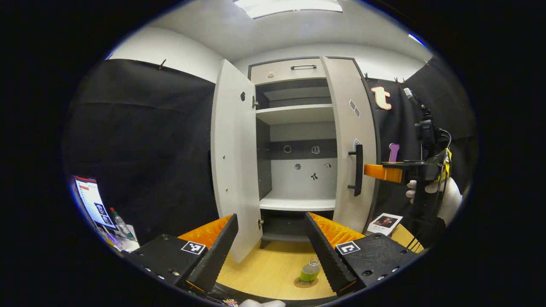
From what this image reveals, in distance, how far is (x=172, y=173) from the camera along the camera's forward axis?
77.1 cm

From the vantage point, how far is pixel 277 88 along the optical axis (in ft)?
1.96

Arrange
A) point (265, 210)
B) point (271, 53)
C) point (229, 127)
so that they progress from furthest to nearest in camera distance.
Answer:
1. point (271, 53)
2. point (265, 210)
3. point (229, 127)

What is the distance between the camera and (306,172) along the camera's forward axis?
0.75m

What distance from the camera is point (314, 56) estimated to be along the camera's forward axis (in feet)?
1.52

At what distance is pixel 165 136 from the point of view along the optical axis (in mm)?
720

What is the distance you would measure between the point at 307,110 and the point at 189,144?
87.2 cm

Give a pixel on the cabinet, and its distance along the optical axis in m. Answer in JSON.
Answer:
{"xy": [294, 140], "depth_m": 0.759}

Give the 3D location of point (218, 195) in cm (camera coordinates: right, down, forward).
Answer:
(-13.3, 11.4, 30.4)

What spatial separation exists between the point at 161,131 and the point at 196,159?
0.38 m

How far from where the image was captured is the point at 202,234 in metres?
0.09

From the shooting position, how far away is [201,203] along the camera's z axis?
946 mm

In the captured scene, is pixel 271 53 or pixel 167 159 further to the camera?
pixel 271 53

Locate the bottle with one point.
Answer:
(309,271)

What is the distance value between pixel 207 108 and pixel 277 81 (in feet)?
2.54

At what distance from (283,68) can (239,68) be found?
1594 mm

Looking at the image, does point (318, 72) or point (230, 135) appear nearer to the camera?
point (230, 135)

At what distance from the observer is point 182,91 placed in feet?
2.51

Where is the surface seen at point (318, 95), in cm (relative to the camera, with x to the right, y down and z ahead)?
(26.1, -38.8, 67.9)
